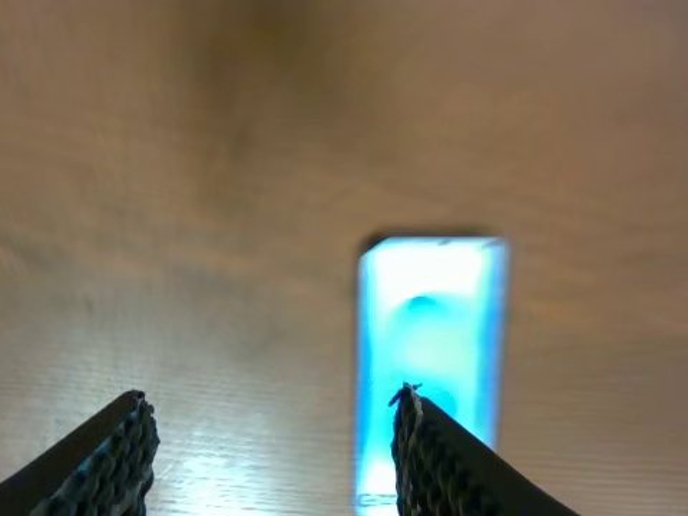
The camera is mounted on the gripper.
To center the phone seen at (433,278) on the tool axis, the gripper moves 78 mm right and 41 mm down.
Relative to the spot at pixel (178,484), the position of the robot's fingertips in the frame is higher.
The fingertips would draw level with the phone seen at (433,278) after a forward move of 136 mm.
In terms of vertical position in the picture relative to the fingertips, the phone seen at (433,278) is further up.
